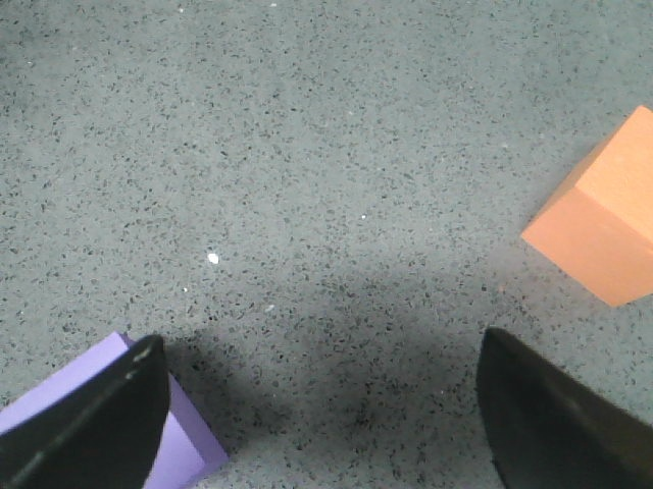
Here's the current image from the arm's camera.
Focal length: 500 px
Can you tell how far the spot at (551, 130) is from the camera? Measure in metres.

The depth is 0.303 m.

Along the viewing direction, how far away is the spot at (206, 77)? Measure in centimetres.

About 30.4 cm.

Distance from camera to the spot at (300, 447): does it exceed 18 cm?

yes

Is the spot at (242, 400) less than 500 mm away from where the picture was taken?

yes

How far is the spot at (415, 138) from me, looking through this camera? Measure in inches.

The depth is 11.7 in.

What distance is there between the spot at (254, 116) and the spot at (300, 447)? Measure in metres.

Best guess: 0.181 m.

